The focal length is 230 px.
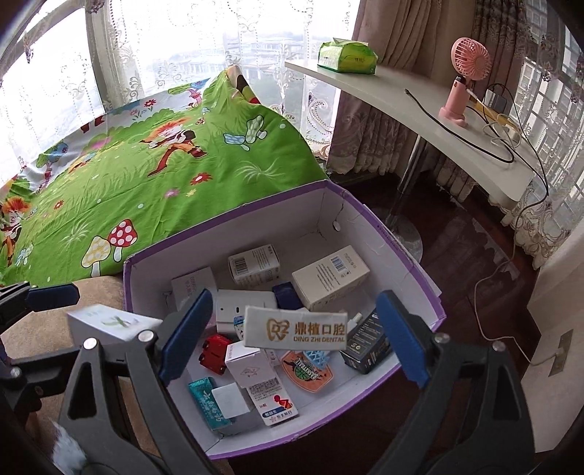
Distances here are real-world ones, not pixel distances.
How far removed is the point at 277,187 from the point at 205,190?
4.08 inches

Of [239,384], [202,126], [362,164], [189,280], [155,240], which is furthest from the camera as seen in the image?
[362,164]

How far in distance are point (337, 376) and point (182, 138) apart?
0.523 m

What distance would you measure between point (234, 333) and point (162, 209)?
0.194m

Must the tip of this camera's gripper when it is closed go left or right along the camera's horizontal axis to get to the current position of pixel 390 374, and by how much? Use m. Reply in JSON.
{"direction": "right", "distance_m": 0.086}

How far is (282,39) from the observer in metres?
0.565

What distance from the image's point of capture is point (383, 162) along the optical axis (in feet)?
3.635

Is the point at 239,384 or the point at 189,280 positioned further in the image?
the point at 189,280

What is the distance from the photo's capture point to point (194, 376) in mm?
231

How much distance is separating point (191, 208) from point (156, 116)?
476 mm

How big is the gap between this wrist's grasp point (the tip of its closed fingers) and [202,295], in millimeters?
56

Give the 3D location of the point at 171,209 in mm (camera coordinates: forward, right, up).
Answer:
(281, -175, 25)

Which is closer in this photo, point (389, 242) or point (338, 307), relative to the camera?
point (389, 242)

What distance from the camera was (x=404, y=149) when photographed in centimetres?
106.1

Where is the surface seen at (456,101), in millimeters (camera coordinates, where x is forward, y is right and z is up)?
(299, 310, 243)

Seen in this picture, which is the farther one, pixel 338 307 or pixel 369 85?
pixel 369 85

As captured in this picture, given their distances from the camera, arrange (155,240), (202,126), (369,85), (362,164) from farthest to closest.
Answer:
(362,164), (202,126), (369,85), (155,240)

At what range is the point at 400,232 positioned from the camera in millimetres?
1068

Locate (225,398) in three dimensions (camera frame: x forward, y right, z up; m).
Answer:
(0.188, -0.079, -0.192)

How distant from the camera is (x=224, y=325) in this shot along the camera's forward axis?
0.252m

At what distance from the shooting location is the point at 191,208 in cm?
27.7

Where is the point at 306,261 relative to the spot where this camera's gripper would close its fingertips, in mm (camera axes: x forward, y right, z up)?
(227, 17, -18)

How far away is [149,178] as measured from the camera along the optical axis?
0.329m

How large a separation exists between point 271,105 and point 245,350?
0.800m

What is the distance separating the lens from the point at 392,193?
120.6 cm

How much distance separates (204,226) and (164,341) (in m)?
0.208

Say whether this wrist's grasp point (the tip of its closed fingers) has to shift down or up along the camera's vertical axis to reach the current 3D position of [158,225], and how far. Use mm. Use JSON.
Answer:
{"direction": "up", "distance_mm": 38}
